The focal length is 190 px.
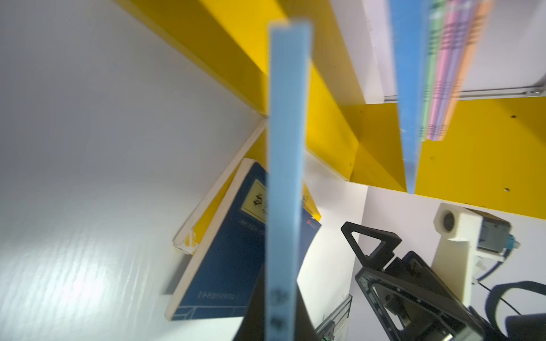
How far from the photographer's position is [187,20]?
0.13 m

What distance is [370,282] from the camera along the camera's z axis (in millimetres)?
193

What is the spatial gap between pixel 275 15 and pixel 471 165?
43.9 cm

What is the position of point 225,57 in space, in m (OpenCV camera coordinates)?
(-0.041, -0.084, 0.159)

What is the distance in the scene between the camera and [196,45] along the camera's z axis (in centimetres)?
14.0

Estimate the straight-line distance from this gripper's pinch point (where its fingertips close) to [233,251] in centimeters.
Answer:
8.8

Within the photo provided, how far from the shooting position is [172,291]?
0.507 ft

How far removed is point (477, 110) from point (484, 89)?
38.1 centimetres

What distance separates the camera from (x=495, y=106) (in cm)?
36.8

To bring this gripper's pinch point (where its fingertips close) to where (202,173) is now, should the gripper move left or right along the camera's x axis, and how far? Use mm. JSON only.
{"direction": "left", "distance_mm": 61}

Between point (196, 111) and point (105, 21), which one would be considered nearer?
point (105, 21)

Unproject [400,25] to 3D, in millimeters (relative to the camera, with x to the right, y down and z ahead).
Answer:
(53, -55, 80)

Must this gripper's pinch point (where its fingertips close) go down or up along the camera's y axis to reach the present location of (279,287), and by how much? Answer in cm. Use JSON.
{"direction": "up", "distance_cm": 1.7}

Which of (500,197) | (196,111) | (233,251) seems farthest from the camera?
(500,197)

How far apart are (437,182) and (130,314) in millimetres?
508

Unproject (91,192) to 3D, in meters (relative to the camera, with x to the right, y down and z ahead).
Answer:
(-0.104, 0.015, 0.108)

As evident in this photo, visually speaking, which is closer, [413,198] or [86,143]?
[86,143]

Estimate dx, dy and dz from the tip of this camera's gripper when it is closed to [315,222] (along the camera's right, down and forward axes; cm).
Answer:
(6.5, 3.5, 20.3)

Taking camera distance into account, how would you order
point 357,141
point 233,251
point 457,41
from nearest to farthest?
point 457,41, point 233,251, point 357,141

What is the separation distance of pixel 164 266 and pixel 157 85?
12.5cm

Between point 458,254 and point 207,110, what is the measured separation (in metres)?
0.28

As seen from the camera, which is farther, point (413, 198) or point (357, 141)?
point (413, 198)

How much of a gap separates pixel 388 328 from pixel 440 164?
1.126ft

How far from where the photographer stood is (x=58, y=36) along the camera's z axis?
92 millimetres

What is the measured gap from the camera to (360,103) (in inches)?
18.79

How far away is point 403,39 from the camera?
0.280 feet

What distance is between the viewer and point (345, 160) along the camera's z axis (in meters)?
0.44
